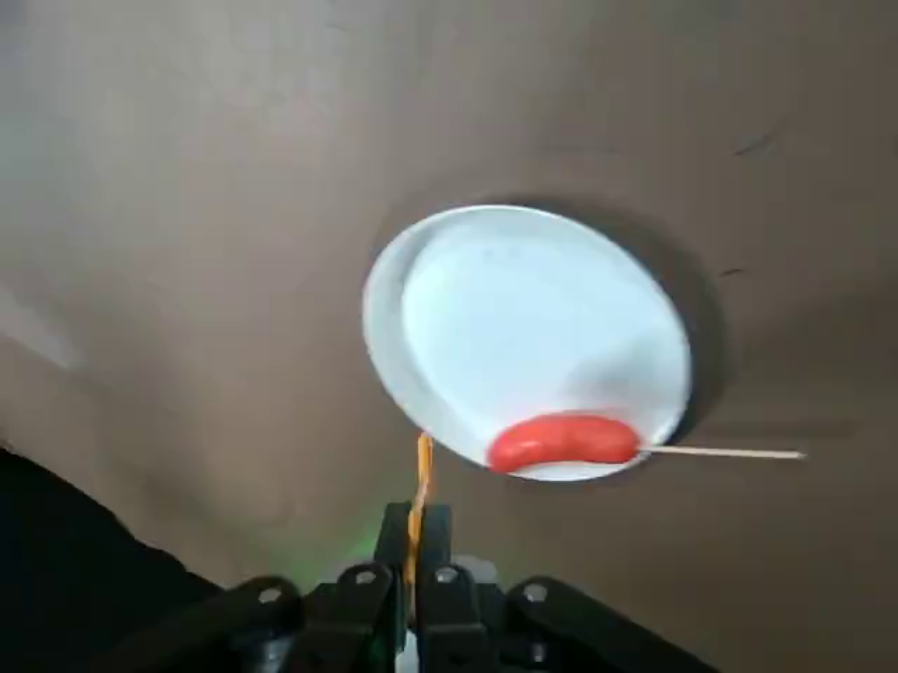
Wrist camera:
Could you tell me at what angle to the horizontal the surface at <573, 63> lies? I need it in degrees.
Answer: 0
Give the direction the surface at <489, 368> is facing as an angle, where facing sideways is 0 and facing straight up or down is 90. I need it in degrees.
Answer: 88
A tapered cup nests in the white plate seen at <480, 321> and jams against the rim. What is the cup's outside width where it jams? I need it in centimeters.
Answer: 17.3
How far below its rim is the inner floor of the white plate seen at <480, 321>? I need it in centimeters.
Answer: 1.5
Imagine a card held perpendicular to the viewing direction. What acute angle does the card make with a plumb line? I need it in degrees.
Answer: 49
